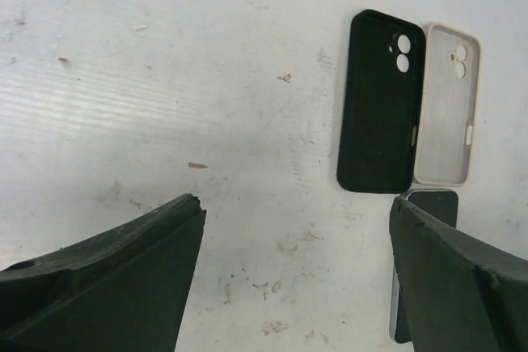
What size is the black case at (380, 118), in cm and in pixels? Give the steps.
Physical size ≈ 15.2 cm
Edge pixels: (373, 191), (390, 16)
Size in pixels = sqrt((390 - 373)^2 + (191 - 16)^2) = 176 px
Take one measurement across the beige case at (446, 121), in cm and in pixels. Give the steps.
Physical size ≈ 15.3 cm
Edge pixels: (442, 184), (452, 28)
Size in pixels = sqrt((452 - 442)^2 + (184 - 28)^2) = 156 px
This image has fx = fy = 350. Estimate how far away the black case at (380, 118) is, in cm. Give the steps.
Depth = focal length * physical size / size in pixels = 350 * 15.2 / 176 = 30.2 cm
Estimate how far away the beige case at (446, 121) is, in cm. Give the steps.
Depth = focal length * physical size / size in pixels = 350 * 15.3 / 156 = 34.3 cm
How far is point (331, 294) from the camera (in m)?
0.295
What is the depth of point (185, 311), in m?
0.240
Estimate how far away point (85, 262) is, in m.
0.076
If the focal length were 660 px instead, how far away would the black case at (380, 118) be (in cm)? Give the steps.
Depth = focal length * physical size / size in pixels = 660 * 15.2 / 176 = 57.0 cm
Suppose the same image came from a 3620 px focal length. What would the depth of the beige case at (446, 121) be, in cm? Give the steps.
Depth = focal length * physical size / size in pixels = 3620 * 15.3 / 156 = 355.0 cm
